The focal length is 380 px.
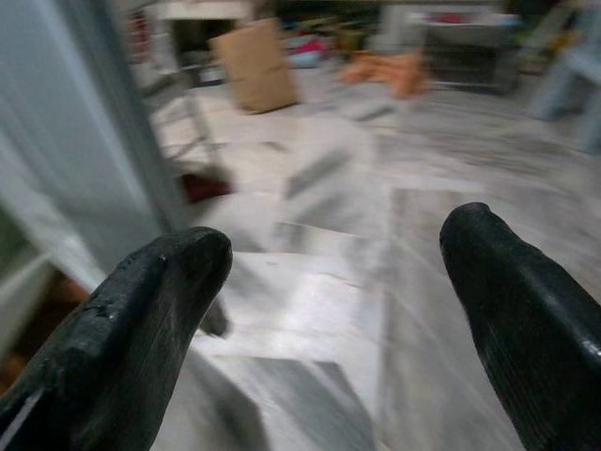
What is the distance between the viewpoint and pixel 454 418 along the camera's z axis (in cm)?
78.8

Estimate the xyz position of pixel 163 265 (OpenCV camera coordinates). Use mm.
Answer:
(-26, 8, 72)

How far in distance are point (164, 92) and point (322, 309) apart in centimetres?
70.6

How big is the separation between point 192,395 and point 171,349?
0.86 metres

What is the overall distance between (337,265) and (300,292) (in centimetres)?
13.8

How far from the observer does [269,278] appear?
1038 mm

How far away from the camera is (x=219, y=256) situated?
0.10 m

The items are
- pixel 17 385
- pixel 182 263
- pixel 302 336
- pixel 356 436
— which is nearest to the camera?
pixel 17 385

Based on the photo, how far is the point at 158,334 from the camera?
0.222 ft

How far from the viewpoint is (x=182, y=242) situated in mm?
80

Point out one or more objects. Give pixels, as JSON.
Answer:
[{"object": "cardboard box", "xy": [254, 61]}]

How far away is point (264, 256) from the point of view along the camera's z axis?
3.595ft

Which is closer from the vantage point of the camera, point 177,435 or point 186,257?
point 186,257

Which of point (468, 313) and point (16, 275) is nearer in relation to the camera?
point (468, 313)

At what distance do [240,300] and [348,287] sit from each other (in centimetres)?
28.7

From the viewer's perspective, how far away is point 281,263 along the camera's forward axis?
1075mm

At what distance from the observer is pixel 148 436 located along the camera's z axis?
7.1 centimetres

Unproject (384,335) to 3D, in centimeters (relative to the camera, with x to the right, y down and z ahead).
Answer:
(20.2, 27.4, 91.3)
